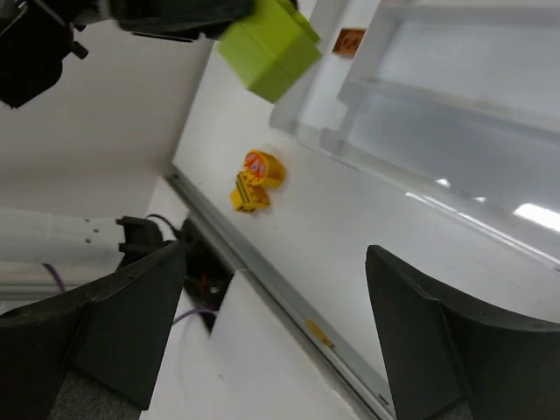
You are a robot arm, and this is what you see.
<question>Figure out the distance from the fingertips to the lime green lego at (269, 47). [cm] Round it. Answer in JSON.</question>
<answer>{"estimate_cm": 10}</answer>
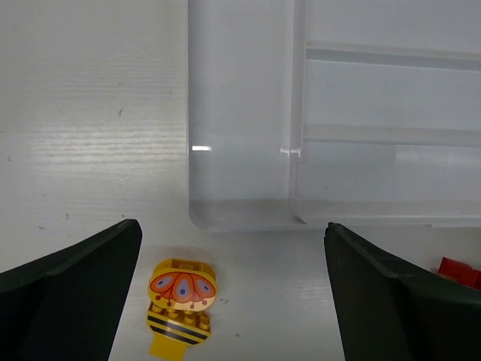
<question>Figure out the distance from the fingertips to the small red lego at (459, 272). [cm] Round it. Answer in JSON.</question>
<answer>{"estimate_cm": 31}</answer>
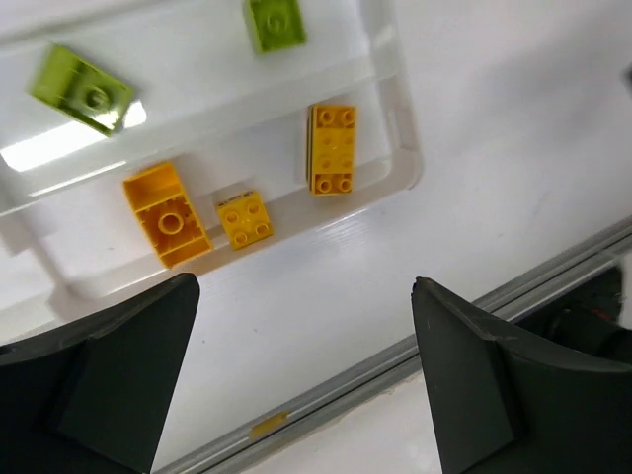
<question>Figure out the distance from the fingertips to the yellow lego at (161, 204). [cm] Round it. Answer in JSON.</question>
<answer>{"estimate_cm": 13}</answer>
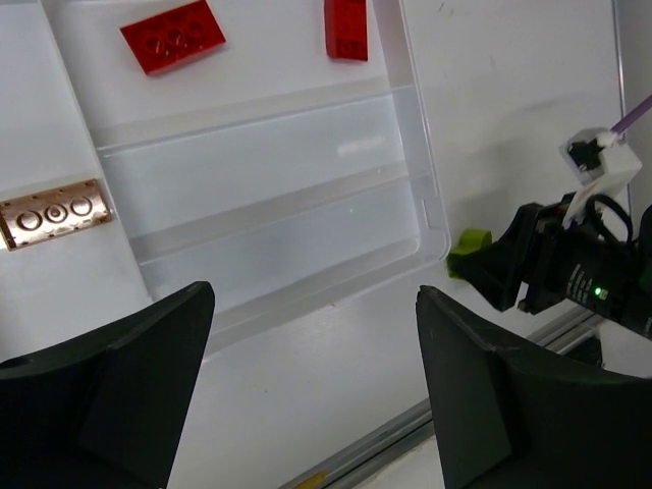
<question>Figure out the distance from the fingertips to the small red lego at (175, 36). [cm] Round it. Answer in JSON.</question>
<answer>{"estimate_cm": 23}</answer>
